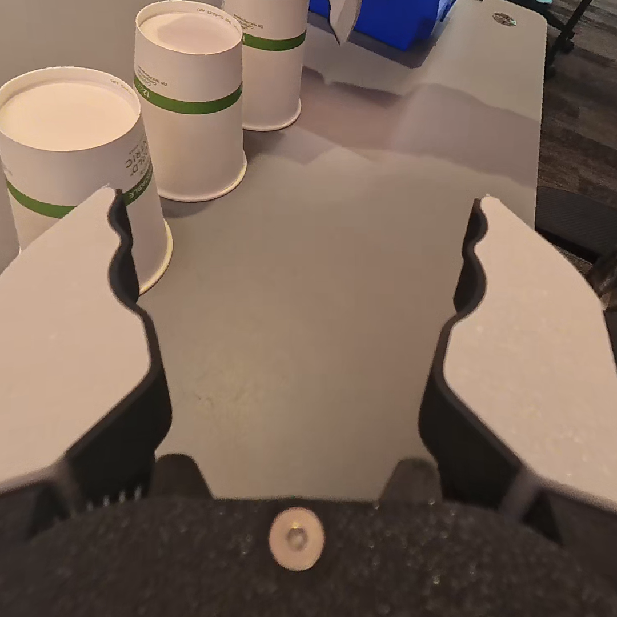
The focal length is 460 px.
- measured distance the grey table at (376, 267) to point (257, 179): 11.5 centimeters
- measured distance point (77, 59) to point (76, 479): 42.5 centimeters
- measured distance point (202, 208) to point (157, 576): 29.5 centimeters
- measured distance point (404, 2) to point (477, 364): 50.3 centimeters
